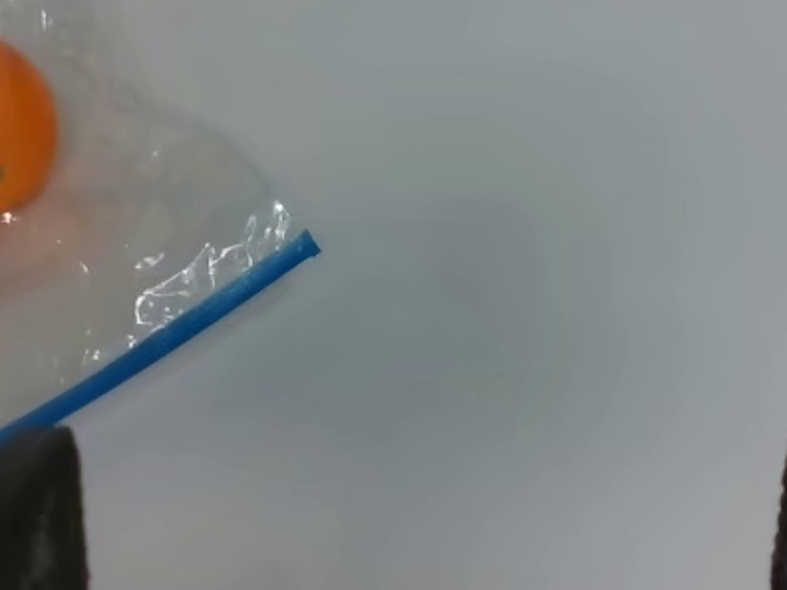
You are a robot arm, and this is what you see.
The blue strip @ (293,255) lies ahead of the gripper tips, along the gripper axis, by 30.3 centimeters.
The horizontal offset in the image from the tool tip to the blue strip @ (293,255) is 3.7 centimeters left.
